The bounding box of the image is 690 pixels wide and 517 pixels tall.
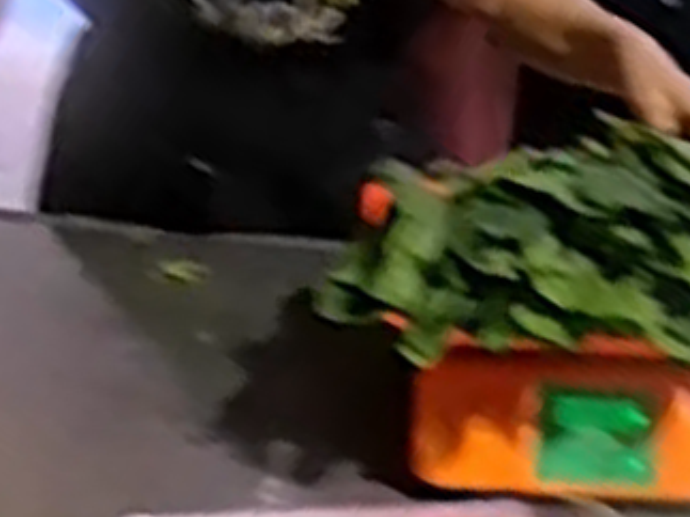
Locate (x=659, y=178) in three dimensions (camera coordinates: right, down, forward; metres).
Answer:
(0.203, -0.053, 1.041)

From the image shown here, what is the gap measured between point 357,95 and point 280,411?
0.30m

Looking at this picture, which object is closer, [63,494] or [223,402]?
[63,494]

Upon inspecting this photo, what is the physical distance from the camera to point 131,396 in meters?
1.13

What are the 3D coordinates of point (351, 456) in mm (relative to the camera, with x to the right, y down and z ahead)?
(4, 129, 1061)

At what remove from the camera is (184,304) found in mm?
1259

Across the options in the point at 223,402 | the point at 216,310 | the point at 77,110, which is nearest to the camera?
the point at 223,402

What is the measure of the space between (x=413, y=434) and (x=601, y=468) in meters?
0.12

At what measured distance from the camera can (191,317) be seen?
1243 millimetres

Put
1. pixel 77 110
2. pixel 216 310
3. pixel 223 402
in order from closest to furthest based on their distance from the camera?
pixel 223 402, pixel 216 310, pixel 77 110

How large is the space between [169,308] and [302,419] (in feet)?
0.61

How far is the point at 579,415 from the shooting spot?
1.03 meters

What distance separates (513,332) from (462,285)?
0.04 m

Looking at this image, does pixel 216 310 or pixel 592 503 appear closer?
pixel 592 503

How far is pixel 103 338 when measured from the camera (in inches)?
47.51

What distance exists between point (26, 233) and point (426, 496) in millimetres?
479

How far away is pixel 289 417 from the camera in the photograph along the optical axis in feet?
3.66

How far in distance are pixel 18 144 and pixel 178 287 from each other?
0.740 ft

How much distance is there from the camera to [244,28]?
1.28 m

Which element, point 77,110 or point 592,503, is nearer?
point 592,503

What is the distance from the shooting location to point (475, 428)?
1.02 m

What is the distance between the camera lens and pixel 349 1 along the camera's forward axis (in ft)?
4.20

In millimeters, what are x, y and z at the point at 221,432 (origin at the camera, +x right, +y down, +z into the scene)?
(-82, 117, 1093)
